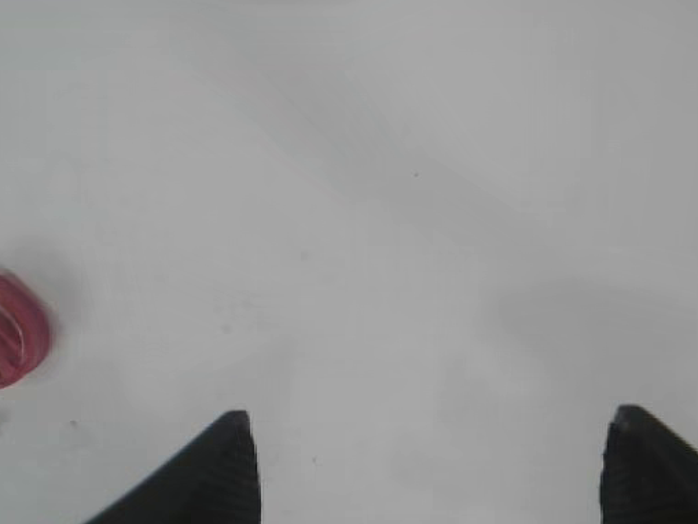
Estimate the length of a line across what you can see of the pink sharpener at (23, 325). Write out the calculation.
Actual span ~ 3.8 cm
Edges: (23, 284), (23, 377)
Apparent span = 377 - 284 = 93 px
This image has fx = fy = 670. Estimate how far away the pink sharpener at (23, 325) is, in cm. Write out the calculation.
Depth = focal length * actual span / apparent span = 670 * 3.8 / 93 = 27.4 cm
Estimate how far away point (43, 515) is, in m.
0.283
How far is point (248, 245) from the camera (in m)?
0.280
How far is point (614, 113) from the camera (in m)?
0.297
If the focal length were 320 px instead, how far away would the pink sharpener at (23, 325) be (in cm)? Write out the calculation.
Depth = focal length * actual span / apparent span = 320 * 3.8 / 93 = 13.1 cm
